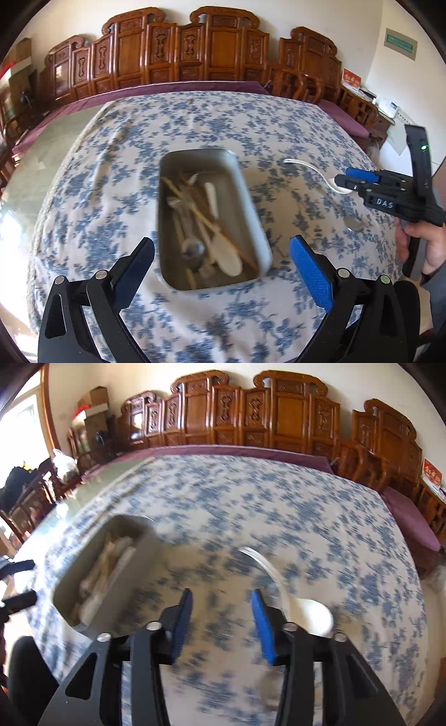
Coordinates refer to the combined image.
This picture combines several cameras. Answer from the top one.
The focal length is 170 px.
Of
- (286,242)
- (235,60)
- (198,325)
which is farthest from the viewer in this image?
(235,60)

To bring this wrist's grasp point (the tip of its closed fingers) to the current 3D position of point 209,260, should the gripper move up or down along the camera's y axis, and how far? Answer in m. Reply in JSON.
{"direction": "down", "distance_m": 0.059}

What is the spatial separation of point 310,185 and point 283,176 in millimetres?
64

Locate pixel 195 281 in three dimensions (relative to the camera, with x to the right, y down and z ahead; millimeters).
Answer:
(-34, 115, 193)

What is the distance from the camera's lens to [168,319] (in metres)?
0.158

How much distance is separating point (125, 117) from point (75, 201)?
12.59 inches

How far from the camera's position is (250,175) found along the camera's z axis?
32.8 centimetres

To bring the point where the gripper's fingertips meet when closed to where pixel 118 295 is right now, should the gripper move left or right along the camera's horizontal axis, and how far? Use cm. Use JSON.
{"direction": "left", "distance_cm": 5.0}

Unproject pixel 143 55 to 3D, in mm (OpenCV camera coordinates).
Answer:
(-585, -986, 867)

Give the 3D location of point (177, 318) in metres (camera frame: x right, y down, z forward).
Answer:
(-0.055, 0.156, 0.162)

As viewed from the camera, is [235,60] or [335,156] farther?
[235,60]

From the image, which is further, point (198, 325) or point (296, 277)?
point (296, 277)

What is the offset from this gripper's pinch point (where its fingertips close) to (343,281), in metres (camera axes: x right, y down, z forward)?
(0.058, 0.009, -0.072)

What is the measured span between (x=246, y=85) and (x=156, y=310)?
50.67 inches

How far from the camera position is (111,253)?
20.1cm

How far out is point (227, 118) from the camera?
470mm

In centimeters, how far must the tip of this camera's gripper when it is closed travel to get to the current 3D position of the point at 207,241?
10.6

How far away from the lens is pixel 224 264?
19.4 centimetres

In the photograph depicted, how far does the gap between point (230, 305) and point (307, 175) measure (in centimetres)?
30.1

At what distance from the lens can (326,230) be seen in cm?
26.2

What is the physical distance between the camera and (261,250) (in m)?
0.196

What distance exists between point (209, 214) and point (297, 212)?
6.12 inches

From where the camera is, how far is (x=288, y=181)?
33.0 cm

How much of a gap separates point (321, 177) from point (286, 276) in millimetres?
247

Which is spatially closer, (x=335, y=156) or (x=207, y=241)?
(x=207, y=241)

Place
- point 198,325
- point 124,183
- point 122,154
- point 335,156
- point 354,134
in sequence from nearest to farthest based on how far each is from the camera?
point 198,325
point 124,183
point 122,154
point 335,156
point 354,134

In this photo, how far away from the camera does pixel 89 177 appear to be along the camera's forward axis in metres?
0.282
